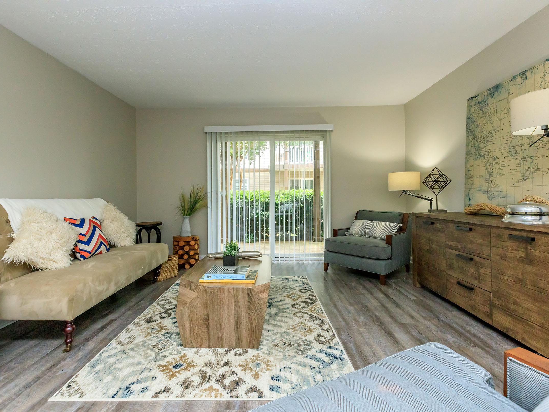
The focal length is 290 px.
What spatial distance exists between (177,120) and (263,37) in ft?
8.69

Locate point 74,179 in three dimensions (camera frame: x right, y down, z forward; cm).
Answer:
(-231, -31, 342)

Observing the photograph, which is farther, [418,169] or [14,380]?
[418,169]

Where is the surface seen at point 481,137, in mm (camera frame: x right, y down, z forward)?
(2142, -709, 2847)

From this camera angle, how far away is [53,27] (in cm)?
258

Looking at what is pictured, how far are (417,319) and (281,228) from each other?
108 inches

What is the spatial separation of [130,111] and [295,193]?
117 inches

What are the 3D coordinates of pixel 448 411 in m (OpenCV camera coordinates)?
(0.43, 0.50, 0.68)

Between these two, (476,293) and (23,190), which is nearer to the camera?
(476,293)

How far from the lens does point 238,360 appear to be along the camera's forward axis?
1.82 m

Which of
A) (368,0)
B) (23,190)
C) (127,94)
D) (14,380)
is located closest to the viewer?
(14,380)

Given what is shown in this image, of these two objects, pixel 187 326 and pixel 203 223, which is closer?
pixel 187 326

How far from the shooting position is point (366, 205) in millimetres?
4718

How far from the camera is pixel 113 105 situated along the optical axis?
4.25 m

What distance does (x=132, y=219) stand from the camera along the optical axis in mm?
4713

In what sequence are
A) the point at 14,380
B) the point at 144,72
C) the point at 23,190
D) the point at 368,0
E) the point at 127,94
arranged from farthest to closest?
the point at 127,94 → the point at 144,72 → the point at 23,190 → the point at 368,0 → the point at 14,380

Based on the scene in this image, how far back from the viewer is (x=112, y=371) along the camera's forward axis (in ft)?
5.68

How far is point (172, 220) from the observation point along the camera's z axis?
487 centimetres

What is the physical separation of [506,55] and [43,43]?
4.38m

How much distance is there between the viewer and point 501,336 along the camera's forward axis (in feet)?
6.56

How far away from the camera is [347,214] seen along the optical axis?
15.6 feet

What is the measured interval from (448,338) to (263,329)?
135cm

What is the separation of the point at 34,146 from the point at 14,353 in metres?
1.89
